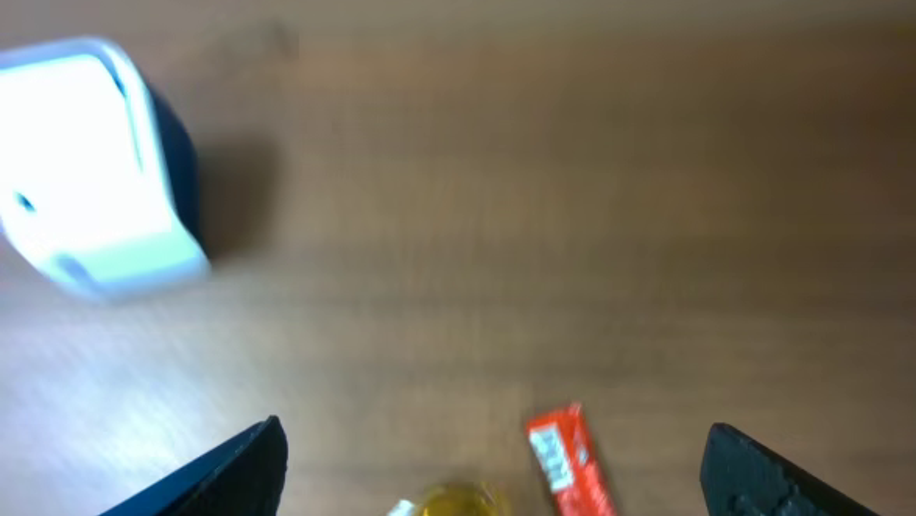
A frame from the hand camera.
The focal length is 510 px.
Please estimate how far the white-faced barcode scanner lies ahead of the gripper tips along its pointing axis. [cm]
Answer: 19.8
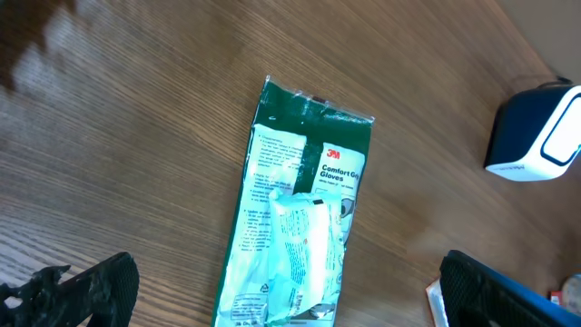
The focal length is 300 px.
Please estimate how far the white-faced barcode scanner lies ahead of the gripper tips along its pointing axis. [cm]
Answer: 26.2
